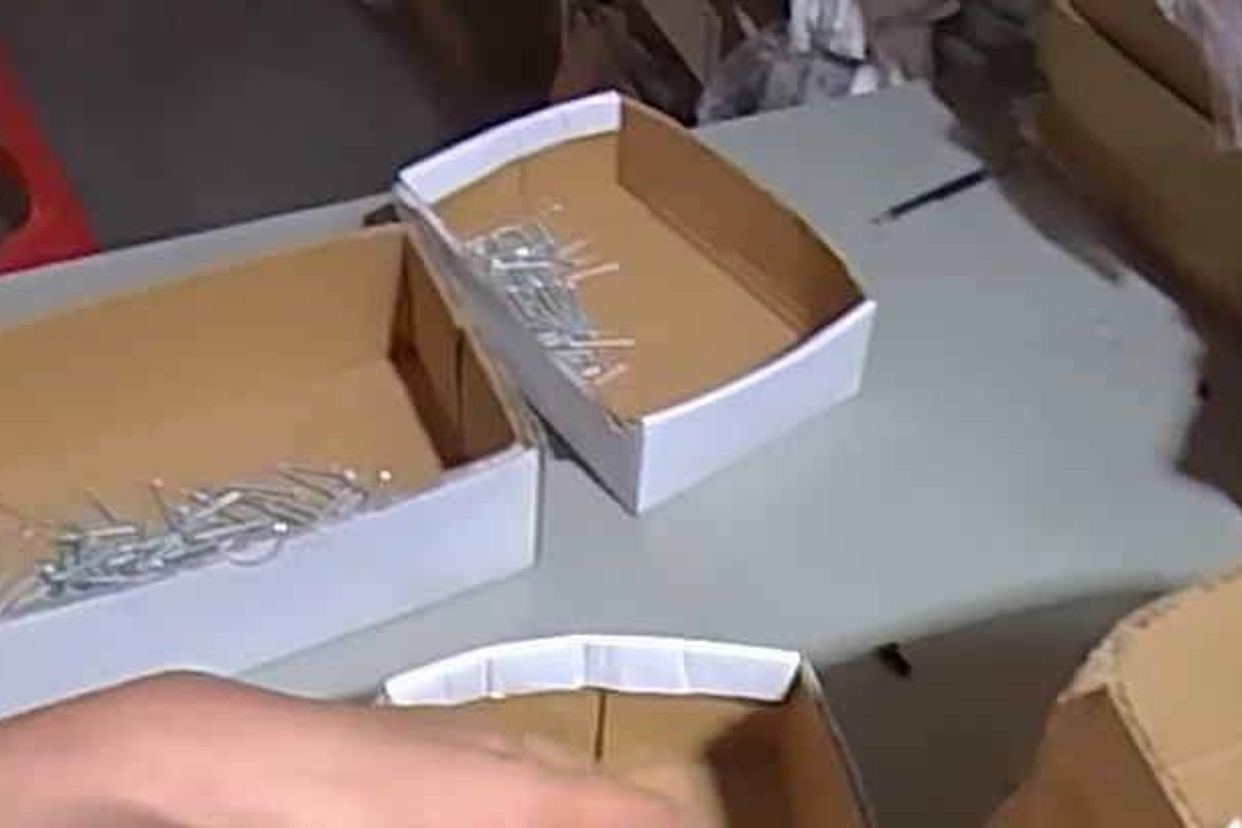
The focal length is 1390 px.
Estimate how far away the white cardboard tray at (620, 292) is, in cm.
74.8
